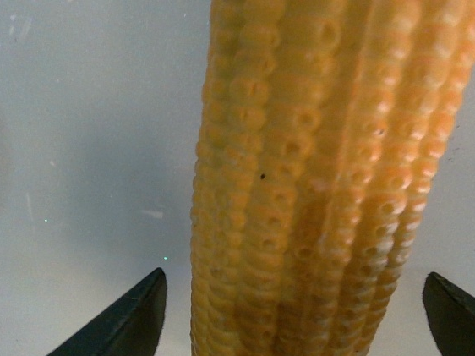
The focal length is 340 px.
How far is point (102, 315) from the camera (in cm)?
7.7
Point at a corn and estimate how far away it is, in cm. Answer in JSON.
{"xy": [292, 212], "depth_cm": 5.9}
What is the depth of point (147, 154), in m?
0.107
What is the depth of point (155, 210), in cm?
11.2
